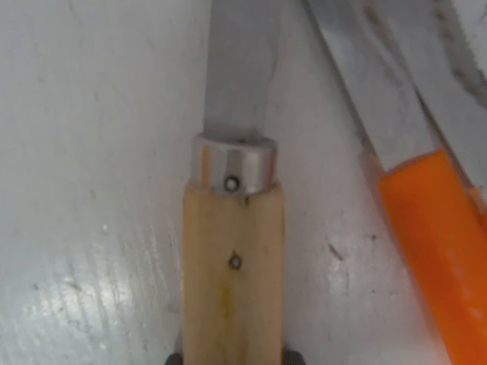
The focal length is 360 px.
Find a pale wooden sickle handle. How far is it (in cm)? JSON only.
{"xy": [232, 259], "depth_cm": 6.7}
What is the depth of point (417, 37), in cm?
7.0
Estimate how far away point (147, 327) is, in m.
0.087
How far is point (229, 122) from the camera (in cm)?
6.7
